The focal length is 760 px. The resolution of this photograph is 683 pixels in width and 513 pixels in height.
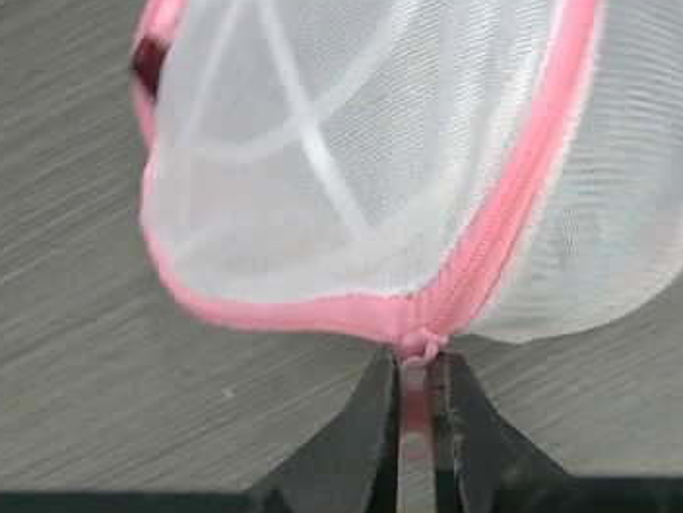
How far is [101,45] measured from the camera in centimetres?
36.2

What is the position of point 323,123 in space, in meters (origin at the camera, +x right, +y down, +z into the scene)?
(-0.004, -0.029, 0.170)

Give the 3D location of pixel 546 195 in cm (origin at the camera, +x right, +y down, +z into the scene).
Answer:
(4.1, -1.2, 15.1)

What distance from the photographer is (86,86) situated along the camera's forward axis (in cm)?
35.9

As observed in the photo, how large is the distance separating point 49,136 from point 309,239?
0.746 feet

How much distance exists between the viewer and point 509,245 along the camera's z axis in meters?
0.15

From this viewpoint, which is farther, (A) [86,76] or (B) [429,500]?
(A) [86,76]

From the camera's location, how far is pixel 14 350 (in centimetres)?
33.4

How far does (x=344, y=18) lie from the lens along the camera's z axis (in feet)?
0.56

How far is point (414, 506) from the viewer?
0.930 ft

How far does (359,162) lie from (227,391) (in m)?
0.17

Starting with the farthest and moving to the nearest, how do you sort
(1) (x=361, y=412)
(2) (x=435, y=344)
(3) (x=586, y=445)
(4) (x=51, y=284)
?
(4) (x=51, y=284)
(3) (x=586, y=445)
(2) (x=435, y=344)
(1) (x=361, y=412)

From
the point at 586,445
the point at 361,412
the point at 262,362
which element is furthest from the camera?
the point at 262,362

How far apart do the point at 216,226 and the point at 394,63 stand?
0.187 ft

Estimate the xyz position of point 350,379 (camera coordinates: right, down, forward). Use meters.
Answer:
(0.004, 0.048, 0.301)

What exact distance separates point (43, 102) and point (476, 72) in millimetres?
262

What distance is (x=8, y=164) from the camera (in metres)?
0.36

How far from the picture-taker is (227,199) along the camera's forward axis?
18.3 cm

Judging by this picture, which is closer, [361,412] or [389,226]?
[361,412]

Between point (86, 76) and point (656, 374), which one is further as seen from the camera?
point (86, 76)

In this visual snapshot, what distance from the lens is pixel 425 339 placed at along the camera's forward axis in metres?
0.15

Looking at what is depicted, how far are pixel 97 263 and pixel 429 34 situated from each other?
218 mm
